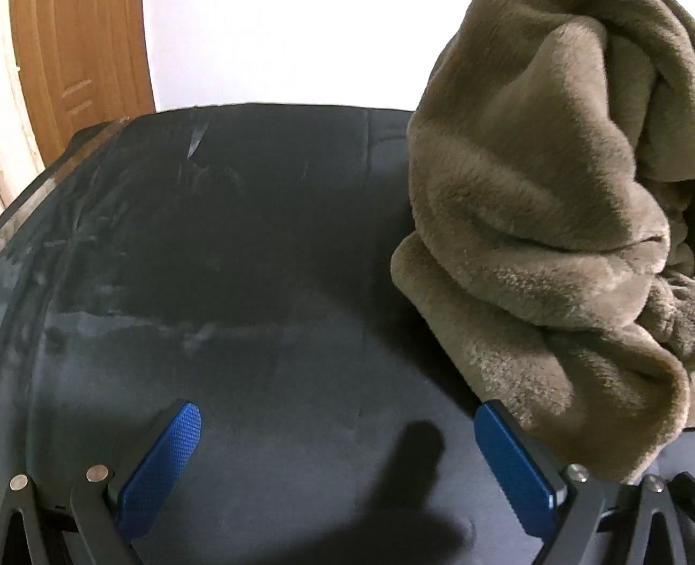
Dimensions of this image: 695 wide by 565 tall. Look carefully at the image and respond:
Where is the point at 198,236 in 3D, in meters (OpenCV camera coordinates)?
(-0.100, -0.032, 0.203)

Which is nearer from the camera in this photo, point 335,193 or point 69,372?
point 69,372

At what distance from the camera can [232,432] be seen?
0.128 meters

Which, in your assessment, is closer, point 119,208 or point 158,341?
point 158,341

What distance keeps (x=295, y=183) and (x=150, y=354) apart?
16.4 centimetres

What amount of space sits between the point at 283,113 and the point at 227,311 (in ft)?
0.897

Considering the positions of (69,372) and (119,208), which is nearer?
(69,372)

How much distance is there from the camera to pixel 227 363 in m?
0.149

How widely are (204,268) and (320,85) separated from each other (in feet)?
3.418

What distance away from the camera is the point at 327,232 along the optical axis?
210 mm

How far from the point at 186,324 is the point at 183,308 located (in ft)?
0.039

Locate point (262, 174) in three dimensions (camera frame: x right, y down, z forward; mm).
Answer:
(-69, -89, 252)

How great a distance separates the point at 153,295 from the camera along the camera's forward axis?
17.2 centimetres

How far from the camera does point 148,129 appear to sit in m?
0.327

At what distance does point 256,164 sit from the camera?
262mm

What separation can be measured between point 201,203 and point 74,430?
7.10 inches

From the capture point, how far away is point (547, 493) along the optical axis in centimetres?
5.6

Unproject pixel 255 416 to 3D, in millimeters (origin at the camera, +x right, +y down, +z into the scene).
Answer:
(-41, 60, 134)

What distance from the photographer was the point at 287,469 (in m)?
0.120

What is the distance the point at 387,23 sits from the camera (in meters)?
0.790

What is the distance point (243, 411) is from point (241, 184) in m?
0.179
